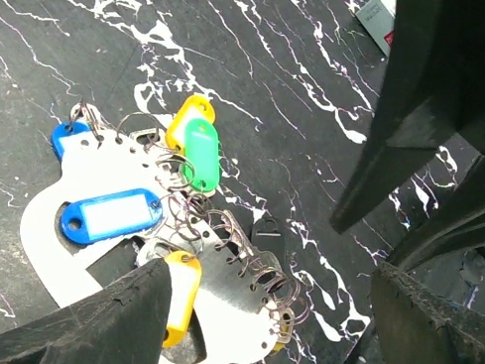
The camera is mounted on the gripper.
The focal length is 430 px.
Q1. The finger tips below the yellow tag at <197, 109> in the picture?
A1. Yes.

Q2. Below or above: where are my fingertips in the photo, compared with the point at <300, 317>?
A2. The fingertips appear above the point at <300, 317> in the photo.

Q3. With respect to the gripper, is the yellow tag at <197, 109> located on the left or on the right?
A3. Left, judging by the image.

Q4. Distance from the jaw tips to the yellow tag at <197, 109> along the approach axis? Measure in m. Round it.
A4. Roughly 0.14 m.

